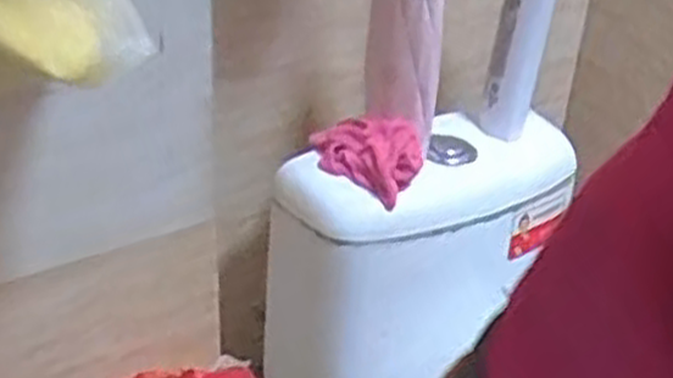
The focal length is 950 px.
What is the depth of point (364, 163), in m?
0.943
